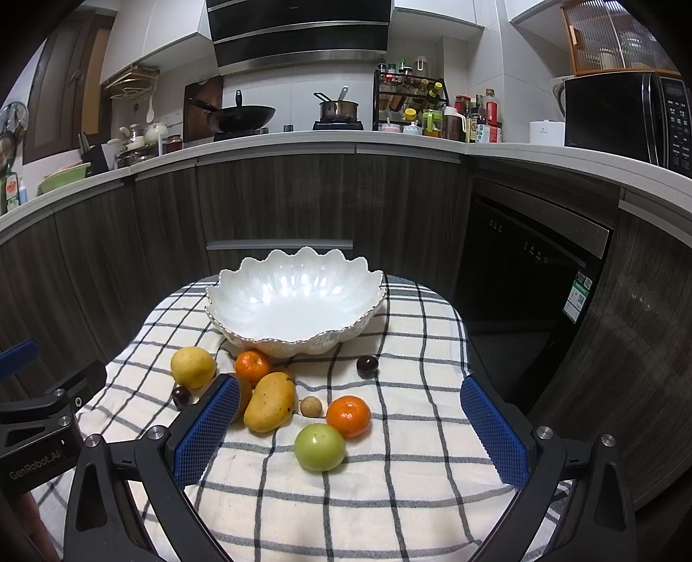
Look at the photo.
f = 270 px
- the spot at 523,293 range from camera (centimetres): 52.9
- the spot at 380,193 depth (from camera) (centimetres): 84.6
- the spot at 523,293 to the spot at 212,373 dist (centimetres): 63.5
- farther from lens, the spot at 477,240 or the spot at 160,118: spot at 160,118
